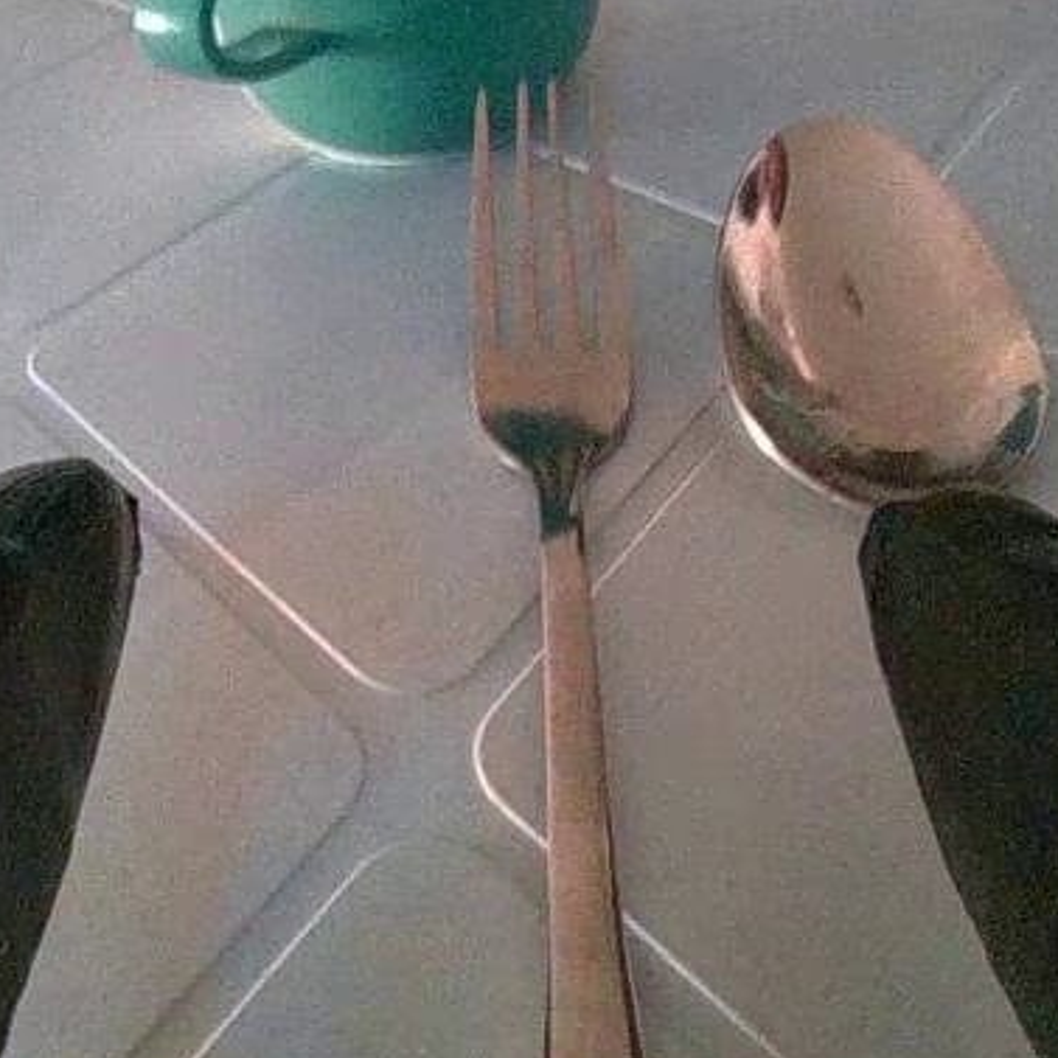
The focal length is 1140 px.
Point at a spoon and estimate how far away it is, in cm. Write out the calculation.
Location: (874, 304)
Edges: (722, 334), (1009, 283)
Span in pixels = √((1009 − 722)² + (334 − 283)²) = 291 px
Real span ≈ 3.7 cm
Depth = focal length × real span / span in pixels = 1140 × 3.7 / 291 = 14.5 cm
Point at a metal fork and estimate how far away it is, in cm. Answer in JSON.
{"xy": [559, 523], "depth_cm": 14.5}
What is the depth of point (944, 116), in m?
0.214
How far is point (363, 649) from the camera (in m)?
0.136
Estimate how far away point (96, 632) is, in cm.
9.1
